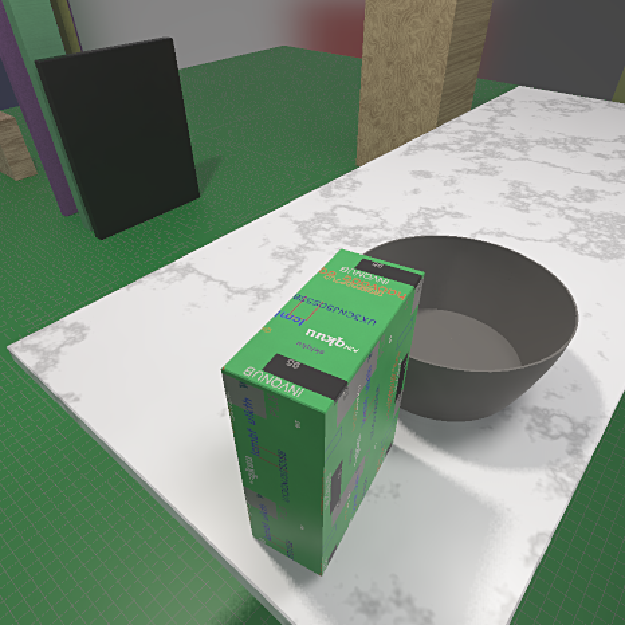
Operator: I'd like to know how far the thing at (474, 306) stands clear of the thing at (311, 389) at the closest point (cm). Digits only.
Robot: 2.1
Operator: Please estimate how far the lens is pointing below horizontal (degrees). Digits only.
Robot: 38
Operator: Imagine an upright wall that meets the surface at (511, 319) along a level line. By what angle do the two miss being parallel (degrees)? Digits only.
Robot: 18
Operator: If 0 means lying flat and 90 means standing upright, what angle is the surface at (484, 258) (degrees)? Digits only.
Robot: 81
